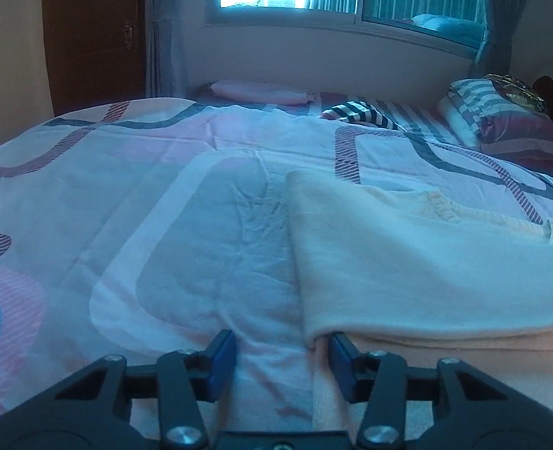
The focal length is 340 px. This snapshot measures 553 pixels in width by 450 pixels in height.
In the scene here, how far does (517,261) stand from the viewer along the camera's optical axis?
213 mm

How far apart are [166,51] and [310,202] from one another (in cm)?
179.7

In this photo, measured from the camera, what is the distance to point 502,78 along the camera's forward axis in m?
1.309

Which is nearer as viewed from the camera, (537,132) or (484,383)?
(484,383)

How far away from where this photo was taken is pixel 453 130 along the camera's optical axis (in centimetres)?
141.6

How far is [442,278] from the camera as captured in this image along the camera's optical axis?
0.183m

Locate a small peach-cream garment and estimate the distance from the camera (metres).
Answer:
(448, 270), 0.191 metres

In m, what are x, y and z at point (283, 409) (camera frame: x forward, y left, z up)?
(0.127, -0.003, -0.078)

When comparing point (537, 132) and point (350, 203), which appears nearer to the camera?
point (350, 203)

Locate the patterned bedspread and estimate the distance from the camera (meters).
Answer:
(157, 248), 0.210 meters

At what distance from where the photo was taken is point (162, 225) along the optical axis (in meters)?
0.231

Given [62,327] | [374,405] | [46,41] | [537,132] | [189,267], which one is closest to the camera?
[374,405]

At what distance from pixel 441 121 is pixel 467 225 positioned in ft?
5.083

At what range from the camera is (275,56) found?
171.7 centimetres

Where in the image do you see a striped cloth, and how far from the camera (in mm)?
[359,115], 864 mm

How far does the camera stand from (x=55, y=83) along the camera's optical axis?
6.105ft

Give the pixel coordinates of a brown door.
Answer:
(90, 37)

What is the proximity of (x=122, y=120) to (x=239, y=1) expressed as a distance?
1.830m

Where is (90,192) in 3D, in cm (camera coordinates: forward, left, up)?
(26.3, 16.4, 3.3)

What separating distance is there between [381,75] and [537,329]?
1.858 meters

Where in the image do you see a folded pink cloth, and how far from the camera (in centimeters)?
(260,90), 159.5 centimeters

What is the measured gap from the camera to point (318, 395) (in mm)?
127
